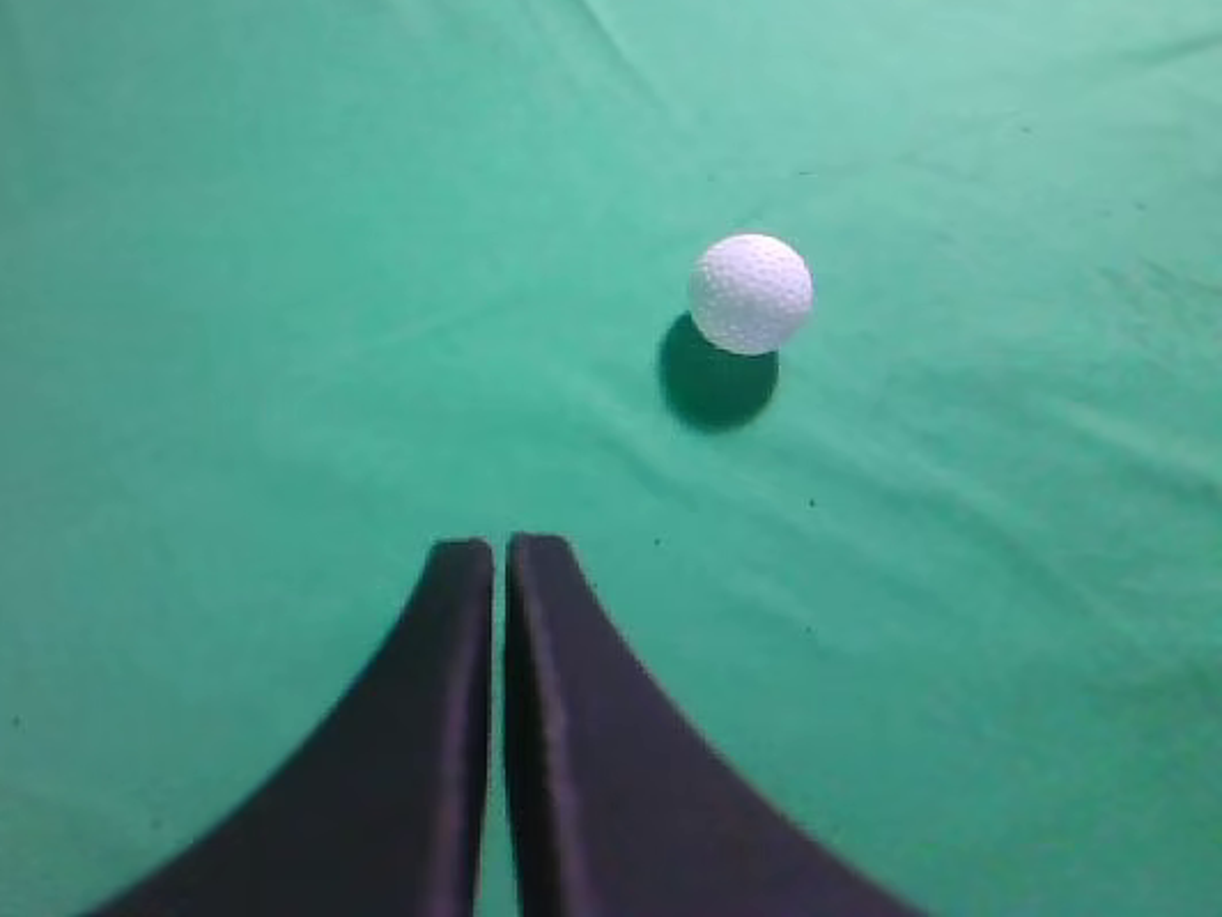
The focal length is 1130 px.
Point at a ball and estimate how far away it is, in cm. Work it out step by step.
Position in the image: (749, 279)
Edge pixels: (690, 295), (811, 295)
Size in pixels = 811 − 690 = 121 px
Actual size ≈ 3.8 cm
Depth = focal length × actual size / size in pixels = 1130 × 3.8 / 121 = 35.5 cm
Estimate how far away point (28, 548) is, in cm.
32.3
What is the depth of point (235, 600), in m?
0.320
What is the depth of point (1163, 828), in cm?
30.5
